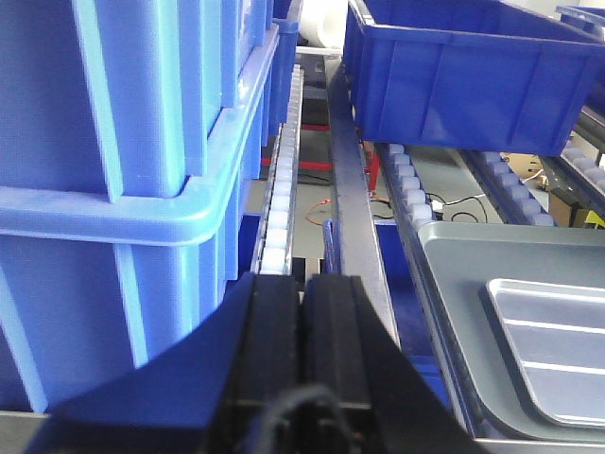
| distant one of the point at (148, 223), the point at (560, 240) | the point at (560, 240) |
| farther of the silver tray near (548, 335) and the point at (141, 88) | the silver tray near (548, 335) |
| the point at (182, 355) z distance from camera | 8 cm |
